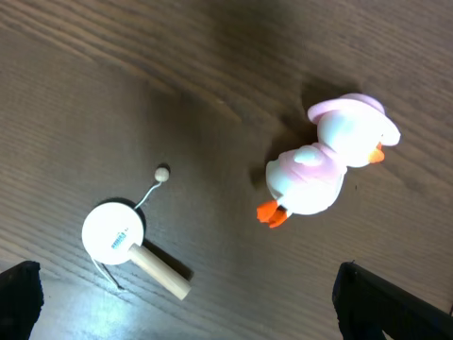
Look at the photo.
From the camera's perspective, if the gripper moves sideways to knock the pink-and-white toy aside, is the gripper side closest to the pink-and-white toy its left or right?
Right
If the camera photo were rotated 360 degrees, which side of the wooden handle would the pink-and-white toy appear on: right or left?
Right
If the frame stays fixed, which way must the picture move to put the wooden handle in the centre, left or right?
Right
A scanner reads this picture one horizontal line at a time, beginning with the top line. Which of the wooden handle or the pink-and-white toy does it reach first?
The pink-and-white toy
